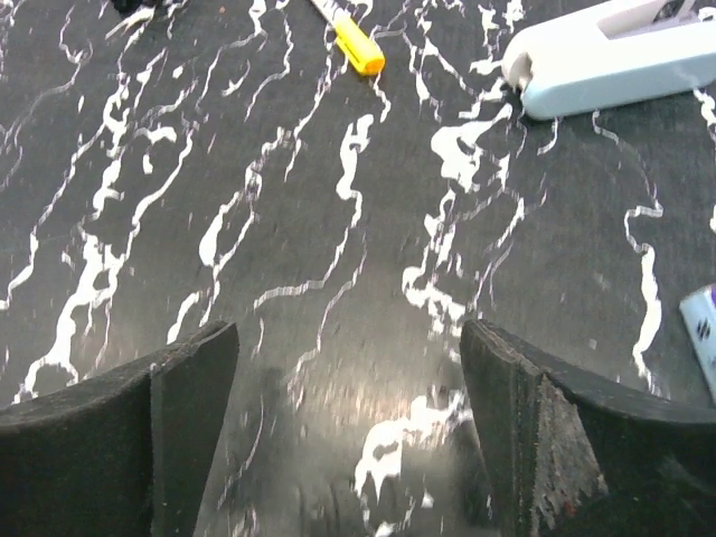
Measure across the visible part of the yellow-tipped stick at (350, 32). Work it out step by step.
Physical span ≈ 1.7 cm
Endpoints: (336, 44), (358, 26)
Span in the image = √((358 − 336)² + (44 − 26)²) = 28 px
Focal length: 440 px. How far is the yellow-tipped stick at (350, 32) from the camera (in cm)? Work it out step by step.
Depth = focal length × physical span / span in the image = 440 × 1.7 / 28 = 26.7 cm
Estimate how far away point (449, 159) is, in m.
0.222
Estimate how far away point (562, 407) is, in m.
0.082
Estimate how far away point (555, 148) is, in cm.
22.0
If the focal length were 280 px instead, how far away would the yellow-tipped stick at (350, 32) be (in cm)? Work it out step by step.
Depth = focal length × physical span / span in the image = 280 × 1.7 / 28 = 17.0 cm
